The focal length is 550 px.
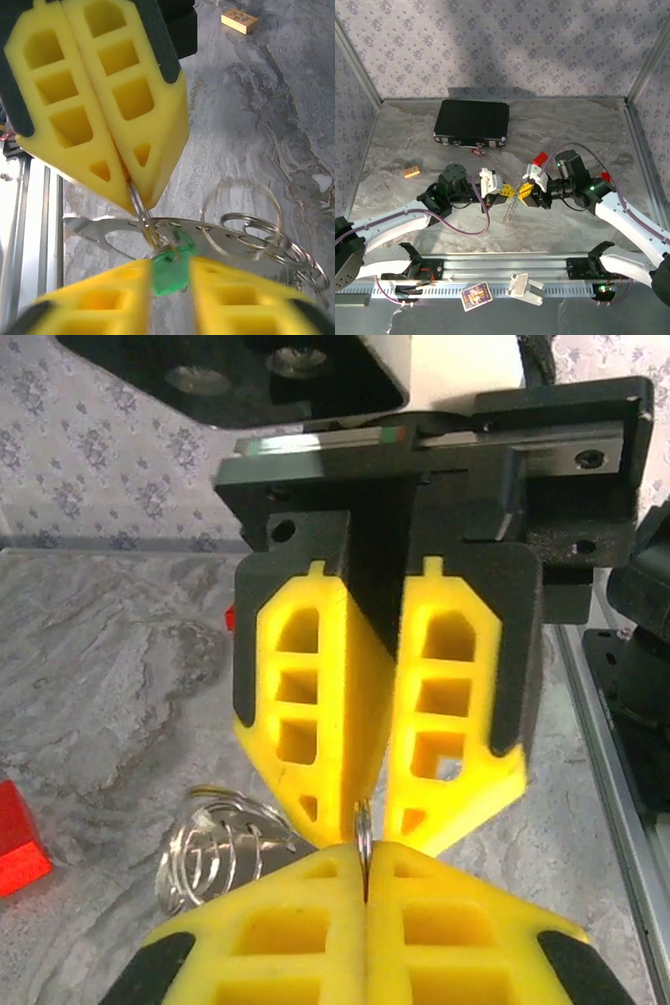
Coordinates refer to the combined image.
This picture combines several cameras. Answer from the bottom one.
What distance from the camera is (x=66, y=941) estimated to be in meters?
0.293

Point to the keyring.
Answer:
[212, 845]

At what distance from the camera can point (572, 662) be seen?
45.5 cm

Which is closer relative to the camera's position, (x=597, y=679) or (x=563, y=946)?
(x=563, y=946)

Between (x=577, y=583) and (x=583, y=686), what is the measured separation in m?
0.322

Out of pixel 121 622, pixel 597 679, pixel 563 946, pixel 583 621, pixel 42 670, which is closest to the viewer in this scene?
pixel 563 946

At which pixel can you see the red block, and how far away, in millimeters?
(6, 835), 314 millimeters

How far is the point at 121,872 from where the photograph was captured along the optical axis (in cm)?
32.5

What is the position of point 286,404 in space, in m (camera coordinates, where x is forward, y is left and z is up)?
(0.093, 0.008, 0.045)

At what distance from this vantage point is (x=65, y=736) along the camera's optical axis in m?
0.417

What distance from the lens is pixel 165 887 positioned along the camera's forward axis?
31.0 centimetres

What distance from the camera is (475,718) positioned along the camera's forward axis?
0.102 metres

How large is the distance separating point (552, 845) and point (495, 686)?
263 mm

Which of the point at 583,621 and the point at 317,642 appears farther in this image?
the point at 583,621

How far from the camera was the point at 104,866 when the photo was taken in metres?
0.328

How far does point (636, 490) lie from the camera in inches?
4.63

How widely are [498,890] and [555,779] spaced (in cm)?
31.6

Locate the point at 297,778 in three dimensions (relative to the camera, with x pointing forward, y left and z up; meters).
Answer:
(0.117, 0.008, -0.023)

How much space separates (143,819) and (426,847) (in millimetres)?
288
